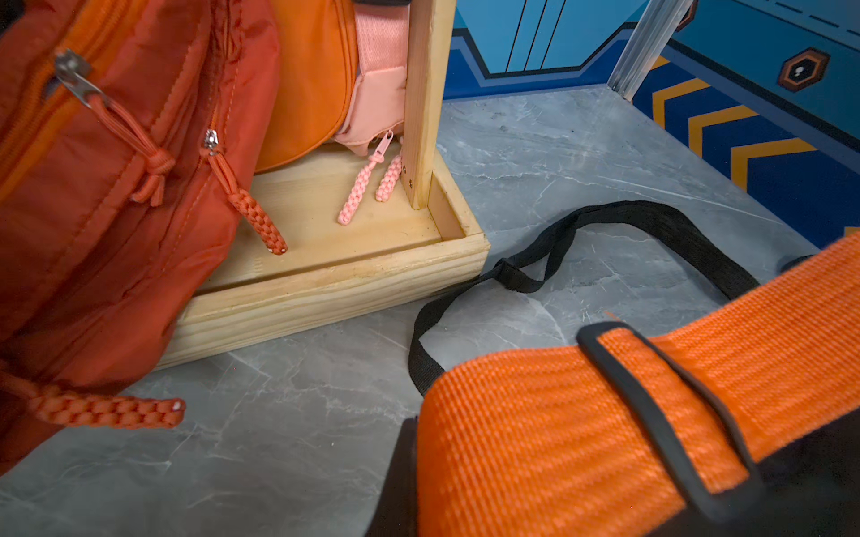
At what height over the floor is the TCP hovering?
The tips are 12.8 centimetres up.
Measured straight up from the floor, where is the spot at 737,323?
It's 15.1 centimetres up.
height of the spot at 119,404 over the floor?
It's 6.3 centimetres up.
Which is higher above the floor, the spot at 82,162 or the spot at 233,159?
The spot at 82,162 is higher.
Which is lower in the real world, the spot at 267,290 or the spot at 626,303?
The spot at 626,303 is lower.
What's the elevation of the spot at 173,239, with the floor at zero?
Its height is 7.4 centimetres.
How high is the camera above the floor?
It's 23.5 centimetres up.
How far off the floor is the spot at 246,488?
It's 0.0 centimetres up.
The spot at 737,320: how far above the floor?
Its height is 15.1 centimetres.
